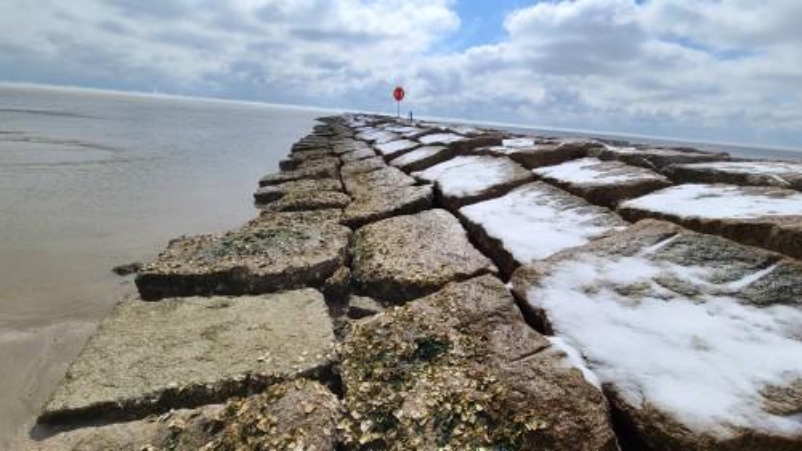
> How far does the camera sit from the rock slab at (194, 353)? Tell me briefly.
272 centimeters from the camera.
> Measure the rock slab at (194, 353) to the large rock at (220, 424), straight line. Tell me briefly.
~60 centimeters
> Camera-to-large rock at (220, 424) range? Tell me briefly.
It's roughly 221 centimeters from the lens.
